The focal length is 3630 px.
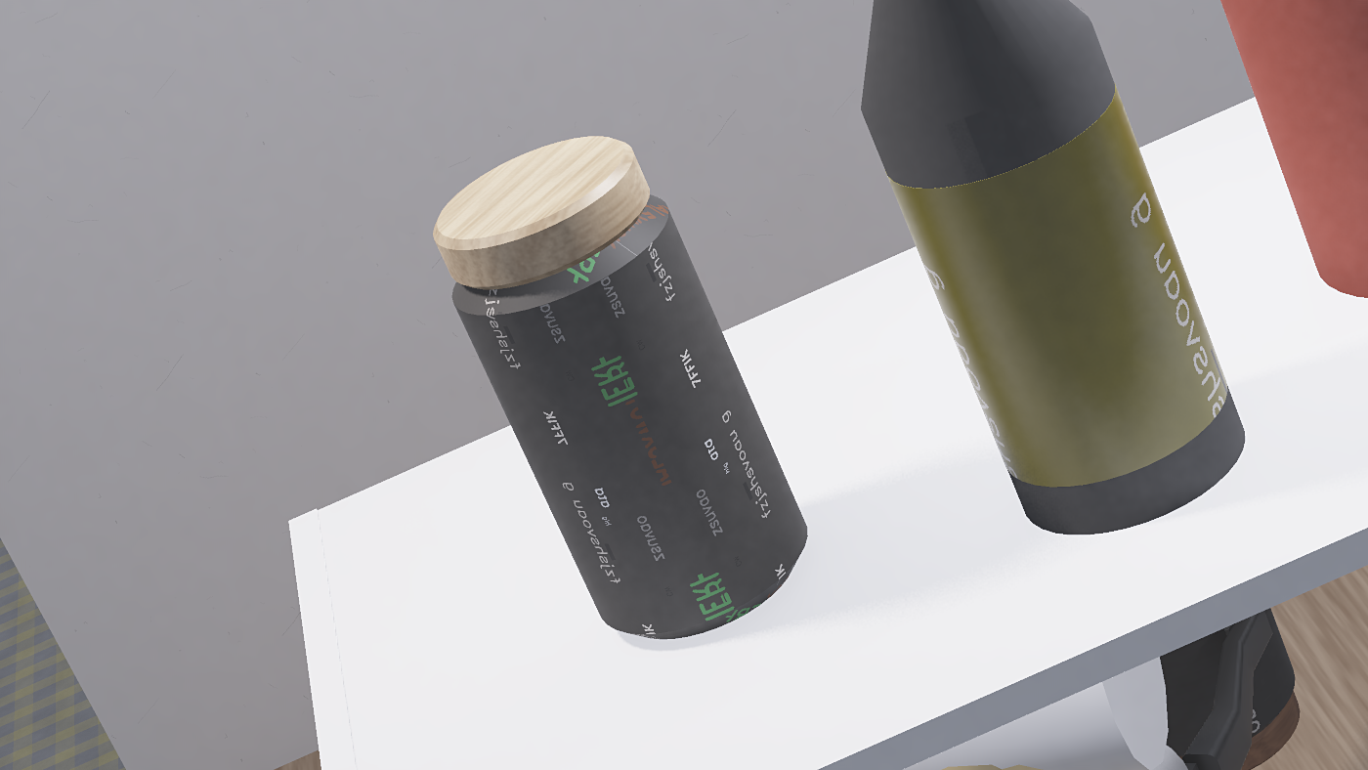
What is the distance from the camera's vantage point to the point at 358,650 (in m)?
1.04

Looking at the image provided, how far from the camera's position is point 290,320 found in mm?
2202

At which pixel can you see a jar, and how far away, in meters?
(620,388), 0.929 meters

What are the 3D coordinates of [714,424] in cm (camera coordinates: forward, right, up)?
(94.4, 0.8, -1.0)

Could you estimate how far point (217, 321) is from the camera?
2195 mm

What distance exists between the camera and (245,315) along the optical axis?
219.6 cm

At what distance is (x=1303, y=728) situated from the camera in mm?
1893

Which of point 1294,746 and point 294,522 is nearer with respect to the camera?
point 294,522

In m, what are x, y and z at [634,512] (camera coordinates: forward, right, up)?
(0.944, -0.013, -0.033)

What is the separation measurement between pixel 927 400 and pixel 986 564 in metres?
0.11

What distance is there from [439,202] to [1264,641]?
2.511 feet

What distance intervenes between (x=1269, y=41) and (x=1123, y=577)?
15.5cm

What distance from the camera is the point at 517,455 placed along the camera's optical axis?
111.4 centimetres

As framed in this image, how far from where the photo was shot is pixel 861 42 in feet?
7.20

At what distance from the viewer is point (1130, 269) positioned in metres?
0.90

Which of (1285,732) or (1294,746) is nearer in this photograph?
(1285,732)

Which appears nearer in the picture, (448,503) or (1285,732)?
(448,503)

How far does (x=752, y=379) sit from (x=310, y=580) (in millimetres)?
146
